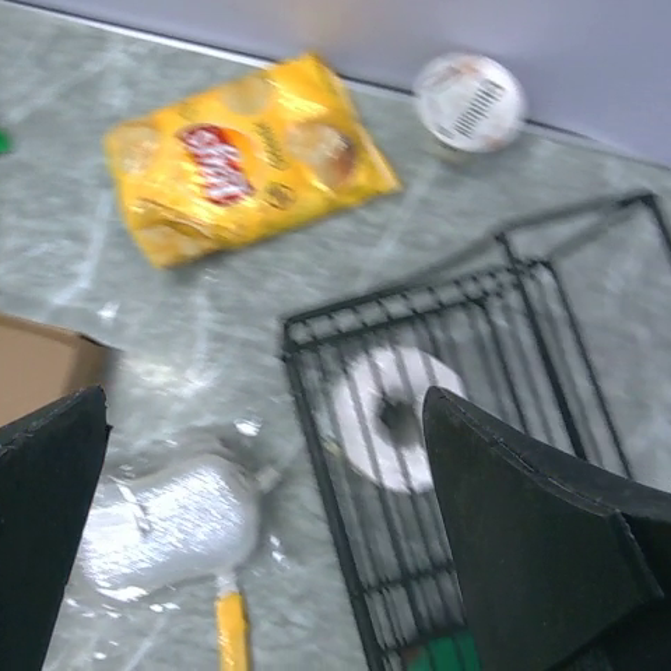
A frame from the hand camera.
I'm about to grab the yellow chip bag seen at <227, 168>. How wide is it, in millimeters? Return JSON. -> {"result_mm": 154}
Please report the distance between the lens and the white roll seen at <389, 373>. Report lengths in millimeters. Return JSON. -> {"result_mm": 394}
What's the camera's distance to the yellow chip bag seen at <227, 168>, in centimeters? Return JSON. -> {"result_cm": 50.8}
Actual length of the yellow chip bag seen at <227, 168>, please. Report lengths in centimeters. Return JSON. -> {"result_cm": 24.0}
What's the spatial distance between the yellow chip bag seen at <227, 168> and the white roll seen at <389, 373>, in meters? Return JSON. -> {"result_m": 0.250}
